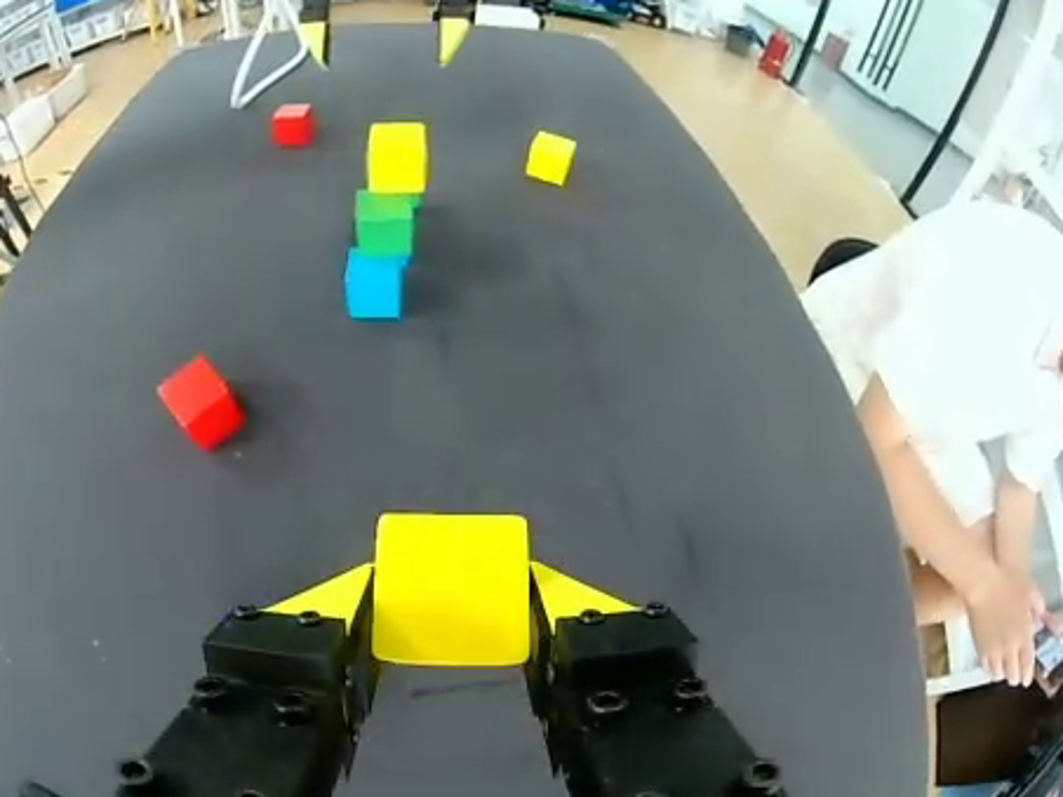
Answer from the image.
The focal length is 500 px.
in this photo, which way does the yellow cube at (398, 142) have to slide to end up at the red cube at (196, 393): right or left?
left

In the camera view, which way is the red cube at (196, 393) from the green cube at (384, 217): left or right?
left

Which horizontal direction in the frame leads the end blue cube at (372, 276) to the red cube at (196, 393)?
left

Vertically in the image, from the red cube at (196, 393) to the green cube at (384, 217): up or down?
up

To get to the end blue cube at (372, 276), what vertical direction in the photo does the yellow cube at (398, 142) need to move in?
down

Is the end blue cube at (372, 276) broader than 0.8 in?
Yes.

